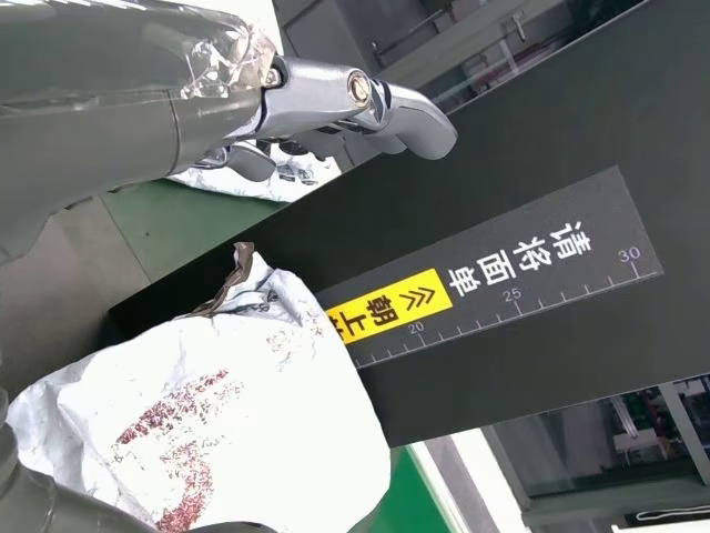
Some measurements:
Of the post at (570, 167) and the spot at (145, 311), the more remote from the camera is the spot at (145, 311).
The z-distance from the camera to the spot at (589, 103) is 16.7cm.
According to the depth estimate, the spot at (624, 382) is 18.9cm from the camera.
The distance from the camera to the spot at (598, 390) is 19.4cm.
